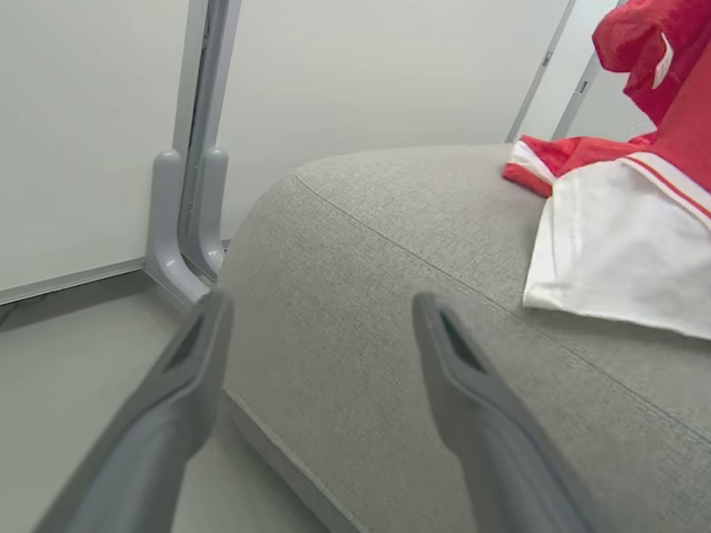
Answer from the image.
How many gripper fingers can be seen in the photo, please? Two fingers
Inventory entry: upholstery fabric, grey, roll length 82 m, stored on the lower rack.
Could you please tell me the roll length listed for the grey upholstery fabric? The listed roll length is 82 m.
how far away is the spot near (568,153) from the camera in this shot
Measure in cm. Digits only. 45.6
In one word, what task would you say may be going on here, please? Laundry
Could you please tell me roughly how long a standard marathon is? A standard marathon is about 42.2 kilometres long.
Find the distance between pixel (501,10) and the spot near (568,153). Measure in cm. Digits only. 76.4
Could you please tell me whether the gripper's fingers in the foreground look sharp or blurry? The gripper's fingers in the foreground look blurry.
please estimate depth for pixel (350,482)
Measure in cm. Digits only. 37.9
